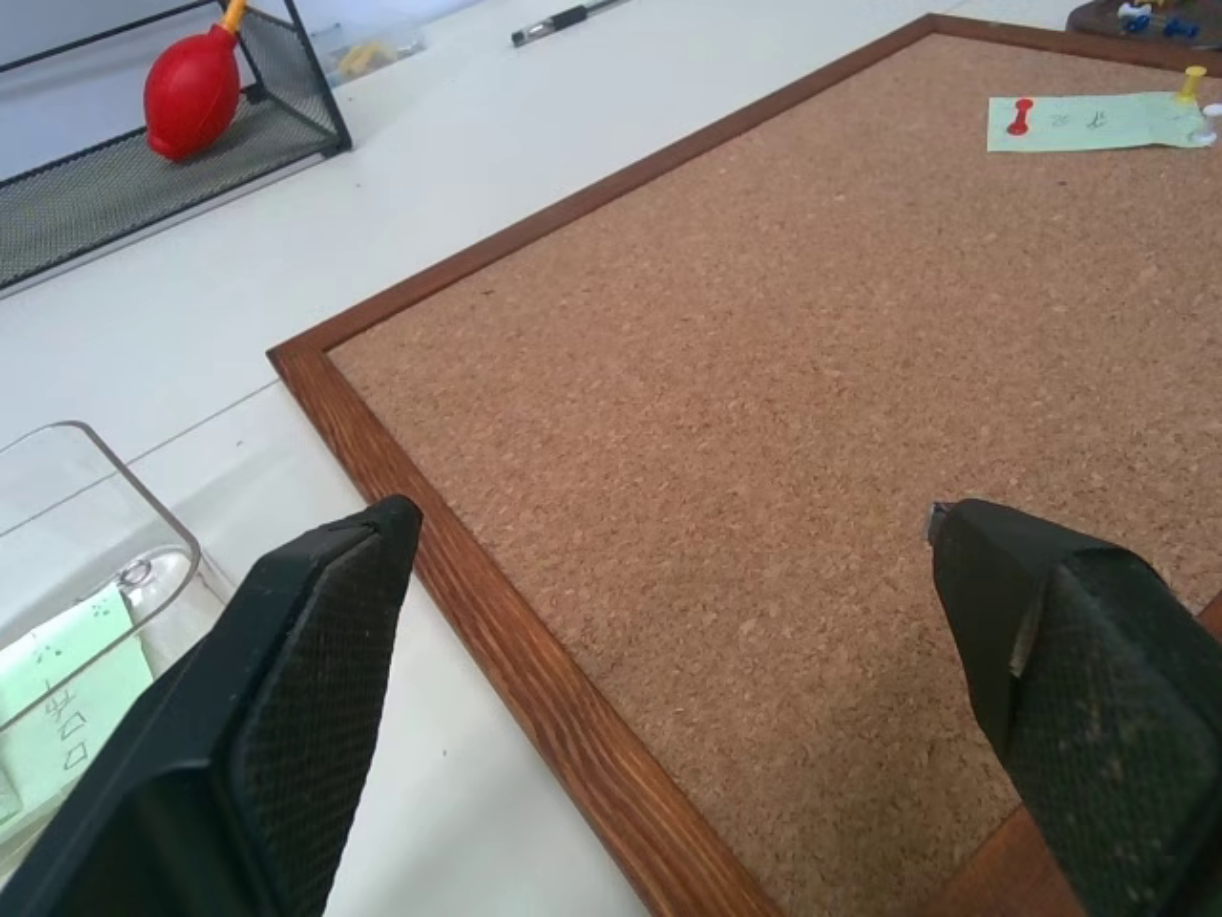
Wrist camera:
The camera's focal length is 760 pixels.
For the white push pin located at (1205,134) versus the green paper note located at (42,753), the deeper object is the white push pin.
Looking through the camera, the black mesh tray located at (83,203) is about 0.439 m away.
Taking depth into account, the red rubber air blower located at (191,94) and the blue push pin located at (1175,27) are 0.525 m apart.
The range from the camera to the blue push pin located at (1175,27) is 0.347 m.
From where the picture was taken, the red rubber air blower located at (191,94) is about 0.448 m away.
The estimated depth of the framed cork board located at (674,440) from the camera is 0.219 m.
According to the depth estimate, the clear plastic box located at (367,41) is 0.569 m from the camera.
